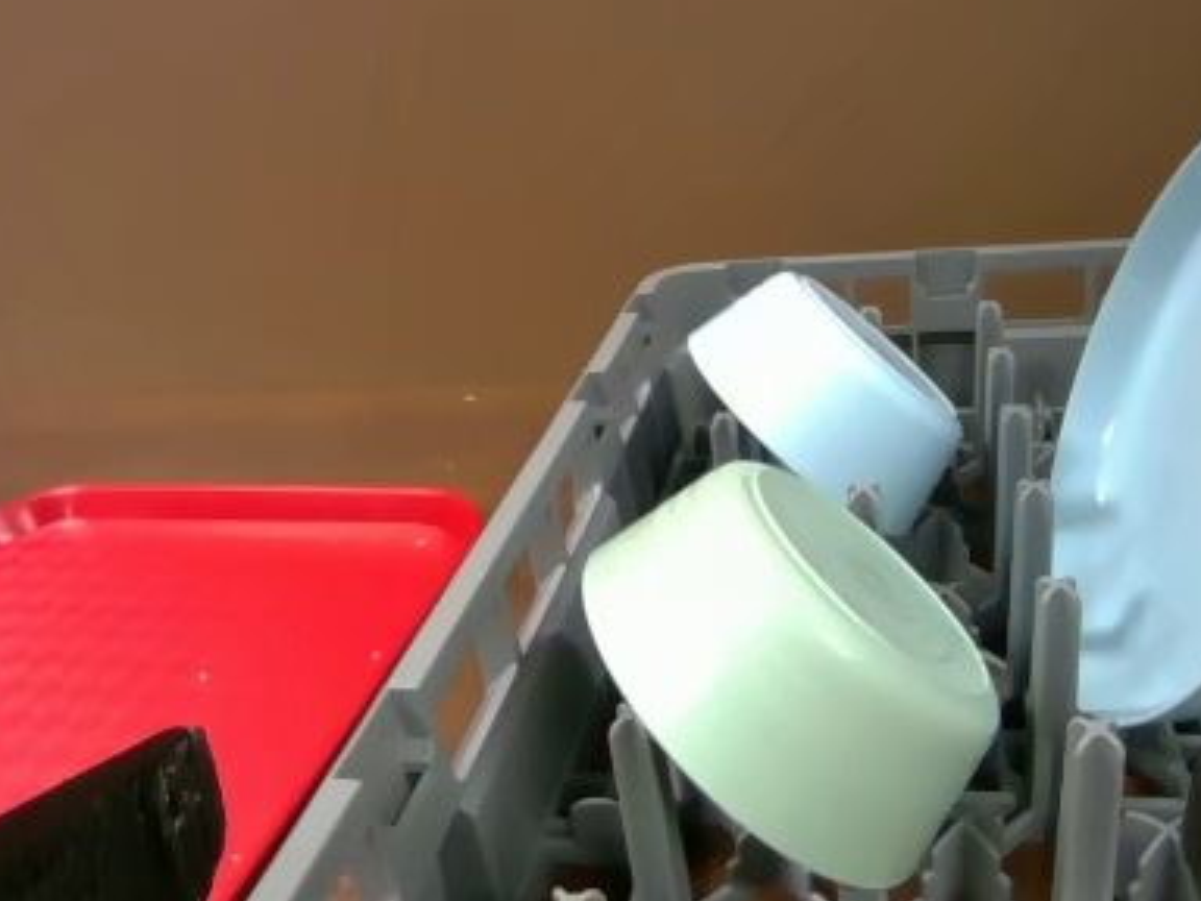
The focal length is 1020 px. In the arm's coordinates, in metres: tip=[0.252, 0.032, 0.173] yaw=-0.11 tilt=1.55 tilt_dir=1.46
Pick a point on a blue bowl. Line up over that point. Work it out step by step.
Blue bowl: at (827, 389)
Where the gripper would land: below the picture
Offset right in the picture ≈ 0.035 m
Offset up in the picture ≈ 0.260 m
Picture right, in the arm's axes = (cos(yaw), sin(yaw)) = (cos(-0.11), sin(-0.11)) = (0.994, -0.110)
Picture up, in the arm's axes = (-sin(yaw), cos(yaw)) = (0.110, 0.994)
Move = offset right · picture right + offset up · picture up = 0.035 · (0.994, -0.110) + 0.260 · (0.110, 0.994) = (0.063, 0.255) m
New position = tip + move = (0.252, 0.032) + (0.063, 0.255) = (0.315, 0.287) m
Length of the move = √(0.063² + 0.255²) = 0.263 m
Lined up already (within 0.02 m)? 0.263 ≥ 0.02, so no
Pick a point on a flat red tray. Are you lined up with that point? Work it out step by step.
Flat red tray: at (123, 630)
Where the gripper would land: below the picture
Offset right in the picture ≈ -0.284 m
Offset up in the picture ≈ 0.296 m
Picture right, in the arm's axes = (cos(yaw), sin(yaw)) = (cos(-0.11), sin(-0.11)) = (0.994, -0.110)
Picture up, in the arm's axes = (-sin(yaw), cos(yaw)) = (0.110, 0.994)
Move = offset right · picture right + offset up · picture up = -0.284 · (0.994, -0.110) + 0.296 · (0.110, 0.994) = (-0.250, 0.325) m
New position = tip + move = (0.252, 0.032) + (-0.250, 0.325) = (0.002, 0.357) m
Length of the move = √((-0.250)² + 0.325²) = 0.410 m
Lined up (within 0.02 m)? 0.410 ≥ 0.02, so no
